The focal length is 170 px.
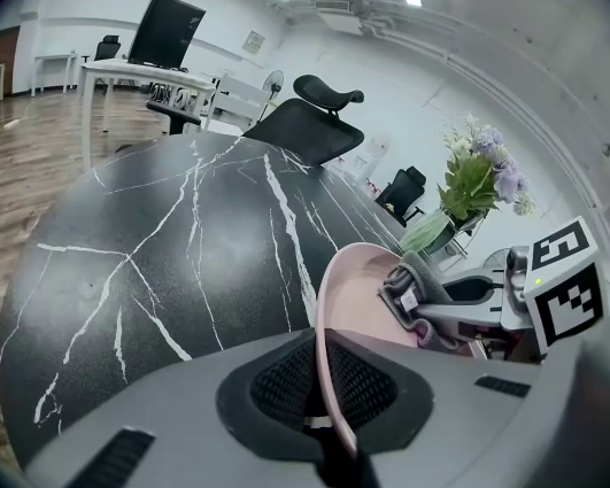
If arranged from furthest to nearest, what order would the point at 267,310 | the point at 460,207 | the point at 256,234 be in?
the point at 460,207 → the point at 256,234 → the point at 267,310

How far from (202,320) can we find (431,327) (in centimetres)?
20.4

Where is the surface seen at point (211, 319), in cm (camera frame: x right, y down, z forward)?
(-5.6, 4.5, 9.2)

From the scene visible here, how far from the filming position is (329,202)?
33.0 cm

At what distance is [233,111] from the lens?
3.408ft

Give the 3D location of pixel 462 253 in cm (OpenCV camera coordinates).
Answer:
(218.6, 13.1, 187.3)

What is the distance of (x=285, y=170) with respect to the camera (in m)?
0.333

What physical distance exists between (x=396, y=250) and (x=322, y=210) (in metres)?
0.199

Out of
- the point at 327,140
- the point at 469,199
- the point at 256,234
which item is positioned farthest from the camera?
the point at 327,140

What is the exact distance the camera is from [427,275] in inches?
6.32

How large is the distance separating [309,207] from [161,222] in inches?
7.81

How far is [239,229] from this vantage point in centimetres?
15.6

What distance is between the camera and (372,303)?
16.8 centimetres

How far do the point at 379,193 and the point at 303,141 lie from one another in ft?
7.254

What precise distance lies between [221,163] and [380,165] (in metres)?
2.908

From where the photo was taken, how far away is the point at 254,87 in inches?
37.82

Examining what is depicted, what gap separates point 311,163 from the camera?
50.0 centimetres

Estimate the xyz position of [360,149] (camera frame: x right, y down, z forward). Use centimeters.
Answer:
(90.4, -157.7, 257.7)

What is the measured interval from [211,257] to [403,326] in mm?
202

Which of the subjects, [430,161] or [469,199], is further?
[430,161]

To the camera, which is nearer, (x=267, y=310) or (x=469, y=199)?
(x=267, y=310)

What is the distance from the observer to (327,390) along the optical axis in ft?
0.268

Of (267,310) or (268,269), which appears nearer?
(267,310)
